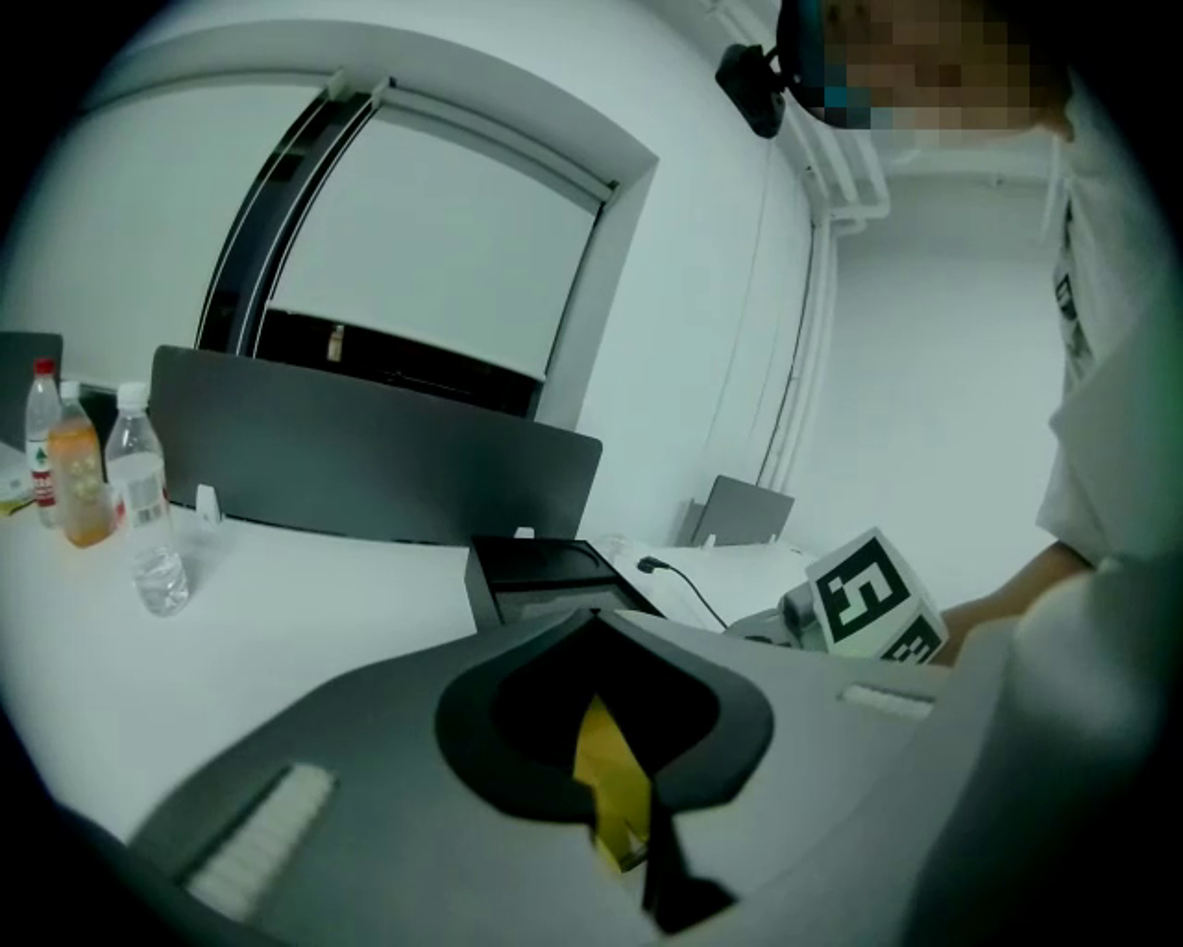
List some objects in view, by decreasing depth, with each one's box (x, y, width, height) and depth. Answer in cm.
- dark grey desk divider: [689, 475, 106, 71], 90.5 cm
- black box: [466, 536, 198, 97], 30.9 cm

